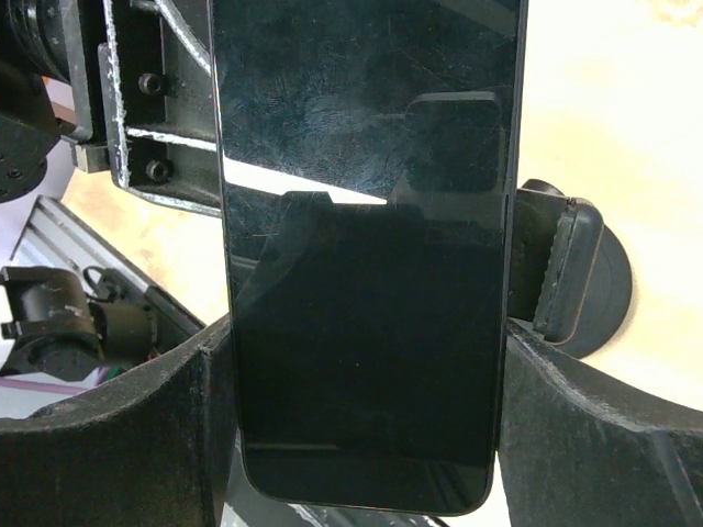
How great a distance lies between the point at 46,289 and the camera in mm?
401

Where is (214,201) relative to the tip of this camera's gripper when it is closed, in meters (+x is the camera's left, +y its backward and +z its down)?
(0.053, -0.021, -0.039)

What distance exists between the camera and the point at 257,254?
11.9 centimetres

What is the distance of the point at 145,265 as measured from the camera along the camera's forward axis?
1.769ft

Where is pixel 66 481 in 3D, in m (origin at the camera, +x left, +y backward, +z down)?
(0.035, -0.060, 0.027)

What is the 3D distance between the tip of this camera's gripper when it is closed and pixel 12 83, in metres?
0.196

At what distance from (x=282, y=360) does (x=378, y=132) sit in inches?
2.45

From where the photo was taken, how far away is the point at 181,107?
0.165 metres

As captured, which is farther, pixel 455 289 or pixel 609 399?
pixel 455 289

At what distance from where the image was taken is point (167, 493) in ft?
0.288

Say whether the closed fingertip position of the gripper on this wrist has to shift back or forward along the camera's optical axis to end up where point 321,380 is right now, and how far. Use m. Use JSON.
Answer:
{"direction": "back", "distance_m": 0.025}

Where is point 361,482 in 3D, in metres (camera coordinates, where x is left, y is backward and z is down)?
(-0.003, -0.128, 0.059)

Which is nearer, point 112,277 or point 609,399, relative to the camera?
point 609,399

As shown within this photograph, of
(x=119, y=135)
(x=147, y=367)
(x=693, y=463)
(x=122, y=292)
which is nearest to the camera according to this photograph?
(x=693, y=463)

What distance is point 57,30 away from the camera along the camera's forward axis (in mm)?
184

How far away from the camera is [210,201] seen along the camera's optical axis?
170mm

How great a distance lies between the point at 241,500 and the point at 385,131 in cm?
40.5

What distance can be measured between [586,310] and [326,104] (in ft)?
0.855

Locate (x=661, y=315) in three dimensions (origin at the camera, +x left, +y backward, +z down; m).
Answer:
(-0.198, -0.293, 0.033)

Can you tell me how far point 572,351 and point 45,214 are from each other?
2.157ft

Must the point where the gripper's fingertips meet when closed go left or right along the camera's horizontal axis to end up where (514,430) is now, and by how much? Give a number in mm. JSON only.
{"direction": "right", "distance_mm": 35}

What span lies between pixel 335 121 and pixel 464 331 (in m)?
0.058

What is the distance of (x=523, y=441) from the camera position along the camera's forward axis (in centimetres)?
10.6

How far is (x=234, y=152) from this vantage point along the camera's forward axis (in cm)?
11.5

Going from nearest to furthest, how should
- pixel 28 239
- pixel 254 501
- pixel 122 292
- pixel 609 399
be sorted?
pixel 609 399 → pixel 254 501 → pixel 122 292 → pixel 28 239

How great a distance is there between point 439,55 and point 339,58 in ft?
0.072
